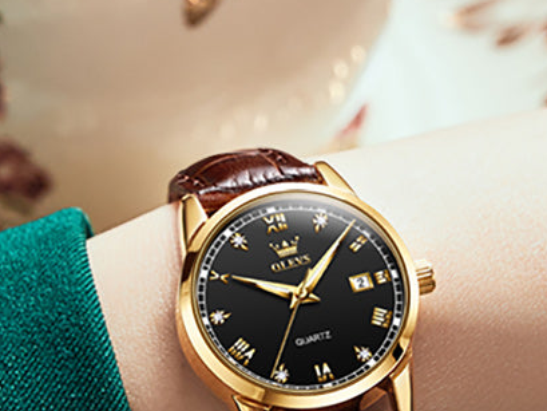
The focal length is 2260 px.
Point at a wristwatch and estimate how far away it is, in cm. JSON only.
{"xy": [304, 347], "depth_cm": 29.1}
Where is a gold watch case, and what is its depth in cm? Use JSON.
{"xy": [270, 398], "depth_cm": 28.8}
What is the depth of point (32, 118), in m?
0.345
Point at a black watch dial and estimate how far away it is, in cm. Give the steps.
Location: (301, 291)
Edges: (198, 272), (405, 312)
Span in the image = sqrt((405 - 198)**2 + (312 - 272)**2) = 211 px
Actual span ~ 2.7 cm
Distance from the camera = focal length * actual span / span in the image = 2260 * 2.7 / 211 = 28.9 cm
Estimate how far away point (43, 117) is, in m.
0.344
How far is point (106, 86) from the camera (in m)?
0.339
